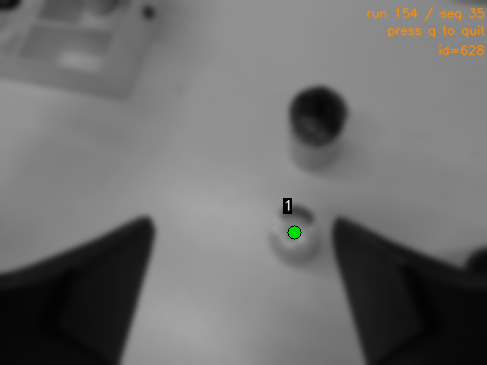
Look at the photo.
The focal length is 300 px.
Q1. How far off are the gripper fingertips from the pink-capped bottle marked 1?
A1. 15.6 centimeters.

